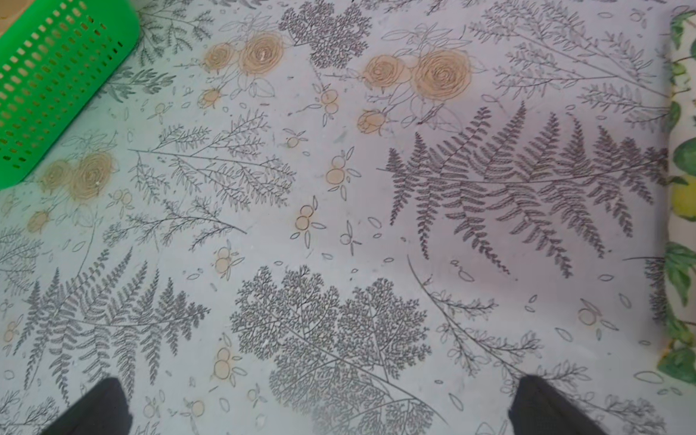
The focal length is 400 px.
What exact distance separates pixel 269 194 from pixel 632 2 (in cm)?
26.7

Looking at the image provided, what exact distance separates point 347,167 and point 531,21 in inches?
6.21

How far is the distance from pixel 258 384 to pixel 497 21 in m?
0.275

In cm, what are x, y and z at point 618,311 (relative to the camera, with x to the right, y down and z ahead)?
(13.4, 4.3, 21.6)

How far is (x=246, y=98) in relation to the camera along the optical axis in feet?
1.016

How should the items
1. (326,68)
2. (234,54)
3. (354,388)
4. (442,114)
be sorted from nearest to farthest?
(354,388) < (442,114) < (326,68) < (234,54)

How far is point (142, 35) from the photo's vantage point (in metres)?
0.363

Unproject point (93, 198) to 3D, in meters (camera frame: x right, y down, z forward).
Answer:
(-0.210, -0.015, 0.316)

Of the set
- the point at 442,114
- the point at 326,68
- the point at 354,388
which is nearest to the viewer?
the point at 354,388

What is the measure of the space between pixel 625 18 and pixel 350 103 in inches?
7.24

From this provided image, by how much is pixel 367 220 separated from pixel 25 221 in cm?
29.5

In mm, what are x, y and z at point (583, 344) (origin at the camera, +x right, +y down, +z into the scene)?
(116, 58, 215)

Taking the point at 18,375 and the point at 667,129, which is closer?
the point at 667,129

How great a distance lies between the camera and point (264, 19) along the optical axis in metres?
0.332

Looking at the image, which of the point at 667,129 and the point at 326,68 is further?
the point at 326,68

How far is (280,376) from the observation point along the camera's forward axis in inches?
9.54

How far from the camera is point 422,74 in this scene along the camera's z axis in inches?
11.05

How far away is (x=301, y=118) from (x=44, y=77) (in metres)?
0.209

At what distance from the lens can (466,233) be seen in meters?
0.243

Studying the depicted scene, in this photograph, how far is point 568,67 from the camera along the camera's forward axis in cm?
26.0

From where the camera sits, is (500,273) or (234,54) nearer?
(500,273)

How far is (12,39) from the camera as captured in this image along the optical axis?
24.9 cm

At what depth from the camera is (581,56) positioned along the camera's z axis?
260 millimetres
